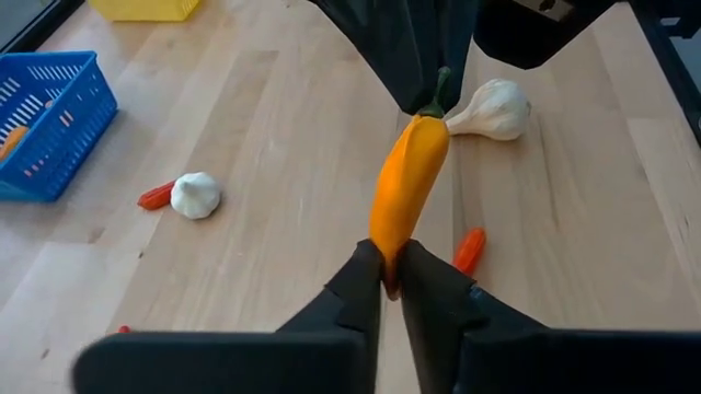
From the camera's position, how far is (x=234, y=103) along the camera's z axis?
14.14 inches

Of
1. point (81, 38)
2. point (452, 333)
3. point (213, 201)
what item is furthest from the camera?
point (81, 38)

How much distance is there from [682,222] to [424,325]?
267 millimetres

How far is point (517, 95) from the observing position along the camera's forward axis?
0.870 feet

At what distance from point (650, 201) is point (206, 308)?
323 millimetres

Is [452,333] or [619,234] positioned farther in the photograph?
[619,234]

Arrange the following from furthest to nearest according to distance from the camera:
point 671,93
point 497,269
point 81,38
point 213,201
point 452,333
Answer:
point 81,38 > point 671,93 > point 213,201 > point 497,269 > point 452,333

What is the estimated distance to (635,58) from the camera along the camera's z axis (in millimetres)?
330

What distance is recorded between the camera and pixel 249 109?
0.351m

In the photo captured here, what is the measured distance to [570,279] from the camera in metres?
0.228

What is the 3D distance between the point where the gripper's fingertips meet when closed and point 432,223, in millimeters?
159

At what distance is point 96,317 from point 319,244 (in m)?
0.166

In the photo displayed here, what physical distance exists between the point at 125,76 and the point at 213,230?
10.37 inches

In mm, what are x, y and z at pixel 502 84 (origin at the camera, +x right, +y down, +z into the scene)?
(114, -89, 269)

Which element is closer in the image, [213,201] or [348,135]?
[213,201]

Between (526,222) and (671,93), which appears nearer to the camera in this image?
(526,222)

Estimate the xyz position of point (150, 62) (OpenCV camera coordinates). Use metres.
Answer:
(-0.240, -0.164, 0.417)

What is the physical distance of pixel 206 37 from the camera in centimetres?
43.3

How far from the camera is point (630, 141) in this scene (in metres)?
0.280

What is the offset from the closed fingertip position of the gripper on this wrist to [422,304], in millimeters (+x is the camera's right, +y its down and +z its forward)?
(5, 3, -33)

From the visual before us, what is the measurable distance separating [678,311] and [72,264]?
42.2 cm

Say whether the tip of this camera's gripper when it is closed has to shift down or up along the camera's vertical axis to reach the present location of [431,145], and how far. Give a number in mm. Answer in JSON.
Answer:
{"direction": "up", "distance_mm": 34}

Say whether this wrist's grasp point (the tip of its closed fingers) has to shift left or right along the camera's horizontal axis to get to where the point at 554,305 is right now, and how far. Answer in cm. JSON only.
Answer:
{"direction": "right", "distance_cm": 11.6}

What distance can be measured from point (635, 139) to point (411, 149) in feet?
0.932

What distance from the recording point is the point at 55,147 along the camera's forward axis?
30.5cm

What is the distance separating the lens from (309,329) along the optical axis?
5.7 centimetres

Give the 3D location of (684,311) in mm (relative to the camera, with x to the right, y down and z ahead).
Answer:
(198, 66, 211)
